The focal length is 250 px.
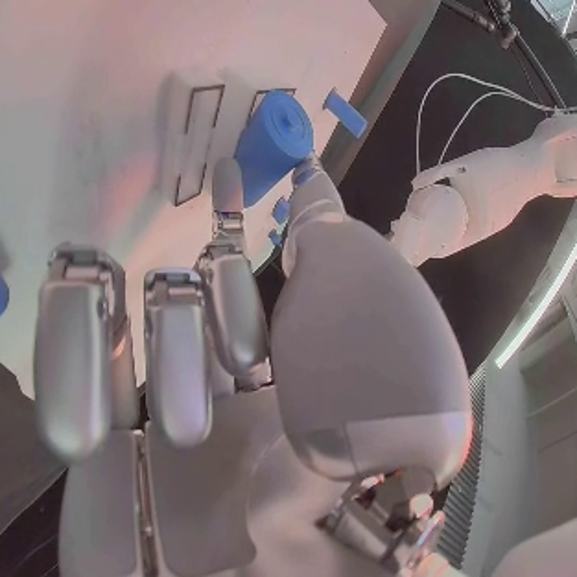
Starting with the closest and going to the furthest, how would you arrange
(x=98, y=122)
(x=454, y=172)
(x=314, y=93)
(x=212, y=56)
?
(x=98, y=122)
(x=212, y=56)
(x=314, y=93)
(x=454, y=172)

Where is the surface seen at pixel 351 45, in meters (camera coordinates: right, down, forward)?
(0.063, -0.181, 0.186)

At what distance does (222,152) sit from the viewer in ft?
0.410

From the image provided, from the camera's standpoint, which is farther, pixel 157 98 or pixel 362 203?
pixel 362 203

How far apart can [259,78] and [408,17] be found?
349mm

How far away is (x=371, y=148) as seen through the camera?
2.252 feet

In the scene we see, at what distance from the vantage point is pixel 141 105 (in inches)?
3.03

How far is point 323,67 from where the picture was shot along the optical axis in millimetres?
172

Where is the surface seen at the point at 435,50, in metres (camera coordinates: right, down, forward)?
(0.409, -0.488, 0.475)

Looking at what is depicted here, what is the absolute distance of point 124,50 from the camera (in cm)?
5.6

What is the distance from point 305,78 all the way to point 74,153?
162 millimetres

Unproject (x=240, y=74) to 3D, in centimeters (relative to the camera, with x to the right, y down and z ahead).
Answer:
(-2.5, -8.9, 11.0)

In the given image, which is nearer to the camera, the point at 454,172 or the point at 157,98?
the point at 157,98

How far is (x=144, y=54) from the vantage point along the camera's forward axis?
2.48 inches

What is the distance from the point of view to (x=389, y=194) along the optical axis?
2.380 feet

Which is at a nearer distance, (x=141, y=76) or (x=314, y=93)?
(x=141, y=76)

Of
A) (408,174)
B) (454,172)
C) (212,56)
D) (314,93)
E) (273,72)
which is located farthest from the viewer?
(408,174)

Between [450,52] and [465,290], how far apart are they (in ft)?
2.387

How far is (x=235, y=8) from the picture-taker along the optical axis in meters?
0.078

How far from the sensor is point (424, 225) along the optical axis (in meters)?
0.320

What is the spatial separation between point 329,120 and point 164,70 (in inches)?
9.29

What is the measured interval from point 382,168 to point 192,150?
0.722 metres

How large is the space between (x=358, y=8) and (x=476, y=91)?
600mm
